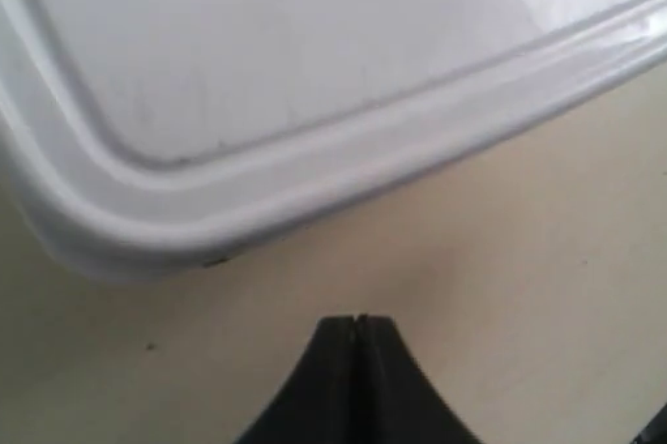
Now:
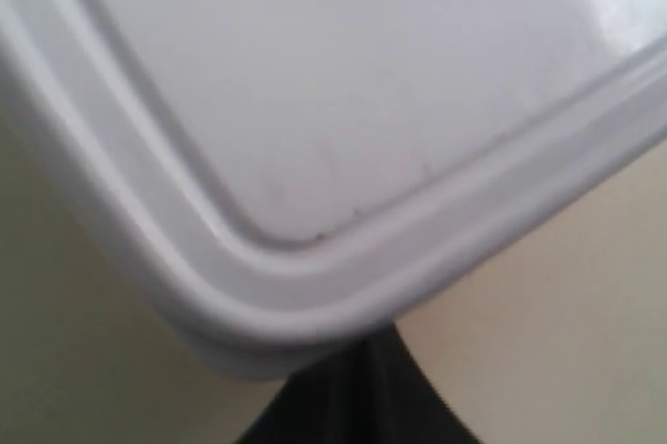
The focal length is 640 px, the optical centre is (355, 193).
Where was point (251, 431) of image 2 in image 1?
on the gripper
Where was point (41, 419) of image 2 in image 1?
out of view
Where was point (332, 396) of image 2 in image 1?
on the gripper
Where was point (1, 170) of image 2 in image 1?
out of view
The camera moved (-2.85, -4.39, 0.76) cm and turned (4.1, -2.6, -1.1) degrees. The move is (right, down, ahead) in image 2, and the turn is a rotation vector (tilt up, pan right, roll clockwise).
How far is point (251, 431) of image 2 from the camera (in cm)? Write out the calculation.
In image 1: it moves with the camera, so can't triangulate
Depth ≈ 7.8 cm
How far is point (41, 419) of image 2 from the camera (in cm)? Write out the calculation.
In image 1: out of view, so can't triangulate
Depth ≈ 13.6 cm
